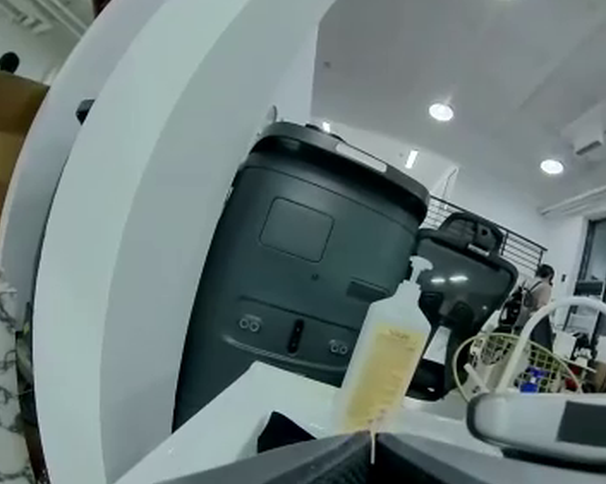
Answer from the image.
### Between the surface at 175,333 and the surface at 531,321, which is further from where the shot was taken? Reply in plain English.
It would be the surface at 175,333.

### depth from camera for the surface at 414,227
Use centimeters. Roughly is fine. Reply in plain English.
That's 72 centimetres.

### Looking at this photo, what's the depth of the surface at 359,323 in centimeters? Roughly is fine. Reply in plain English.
It's about 64 centimetres away.

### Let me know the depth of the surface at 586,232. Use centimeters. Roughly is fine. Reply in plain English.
Its depth is about 427 centimetres.

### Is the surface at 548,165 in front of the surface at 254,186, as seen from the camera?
nope

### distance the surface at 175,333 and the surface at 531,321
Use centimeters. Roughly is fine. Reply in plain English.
Approximately 71 centimetres.

